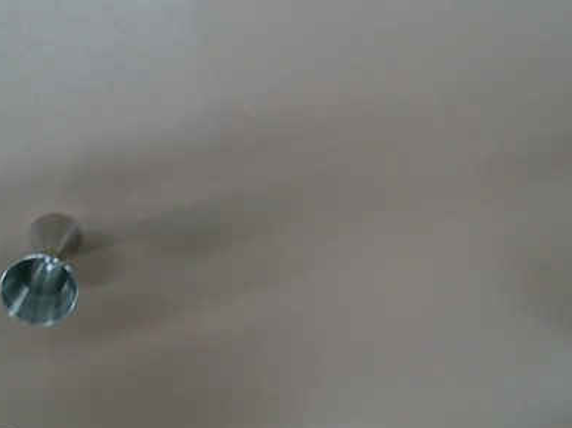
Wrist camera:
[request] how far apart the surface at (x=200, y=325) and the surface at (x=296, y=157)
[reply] Looks like 17.3 centimetres.
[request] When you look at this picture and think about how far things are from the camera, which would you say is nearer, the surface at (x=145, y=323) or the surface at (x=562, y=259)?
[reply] The surface at (x=145, y=323).
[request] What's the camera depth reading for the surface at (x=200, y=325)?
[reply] That's 51.1 centimetres.
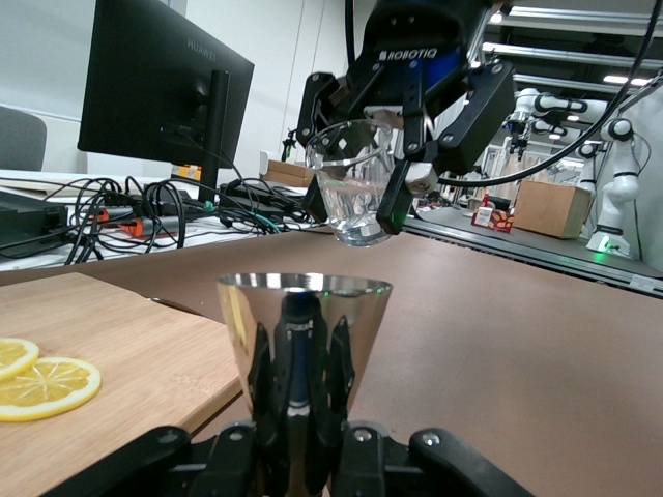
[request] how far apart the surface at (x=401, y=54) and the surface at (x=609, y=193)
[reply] Looks like 242.9 centimetres.
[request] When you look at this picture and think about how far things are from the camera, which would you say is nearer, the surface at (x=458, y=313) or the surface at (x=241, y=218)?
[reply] The surface at (x=458, y=313).
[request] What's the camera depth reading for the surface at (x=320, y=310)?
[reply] That's 8.6 centimetres.
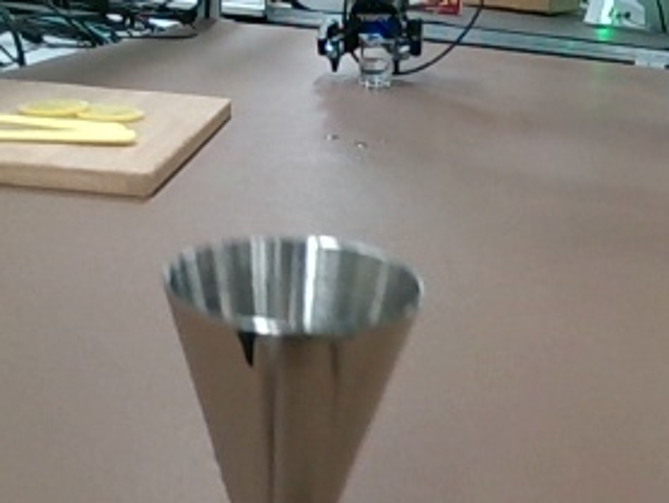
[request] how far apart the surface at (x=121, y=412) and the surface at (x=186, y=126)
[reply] Looks like 46.5 centimetres.
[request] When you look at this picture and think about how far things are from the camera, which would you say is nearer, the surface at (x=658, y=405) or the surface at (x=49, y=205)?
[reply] The surface at (x=658, y=405).
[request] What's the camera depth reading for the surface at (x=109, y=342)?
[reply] That's 41.7 centimetres.
